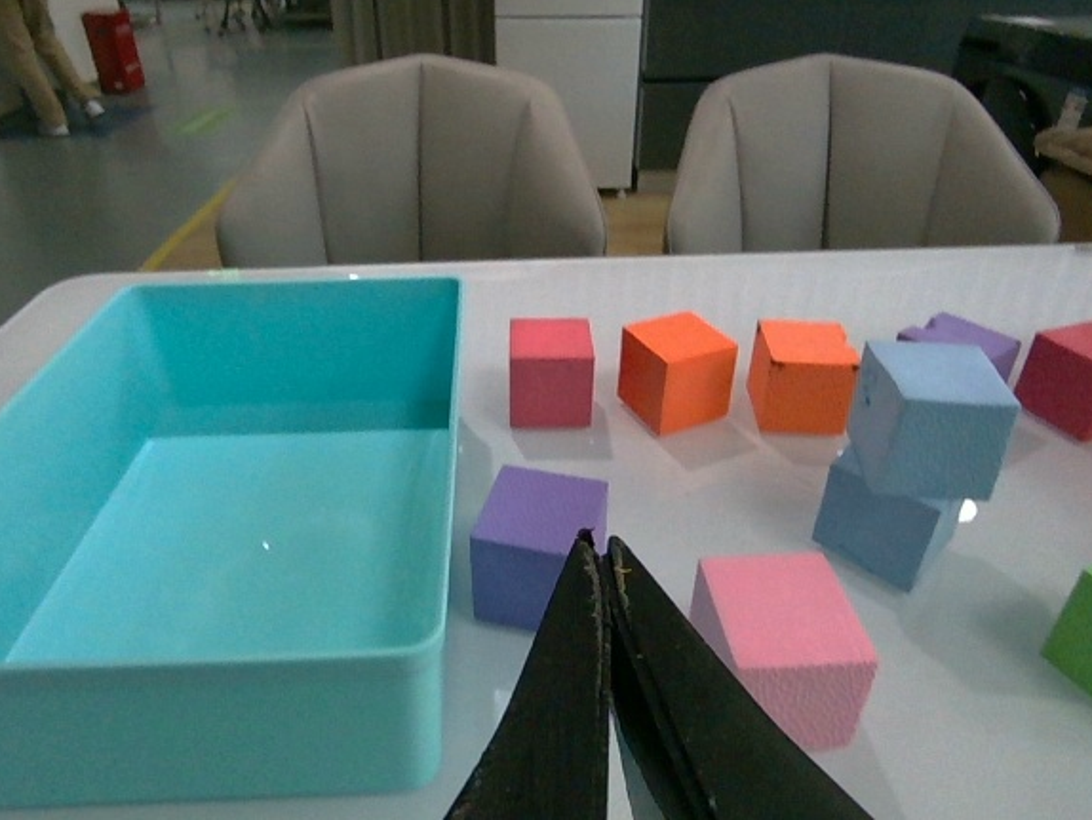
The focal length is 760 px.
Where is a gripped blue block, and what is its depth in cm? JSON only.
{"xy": [935, 411], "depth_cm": 35.6}
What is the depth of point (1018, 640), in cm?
38.0
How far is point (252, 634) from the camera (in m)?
0.391
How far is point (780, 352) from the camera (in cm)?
51.2
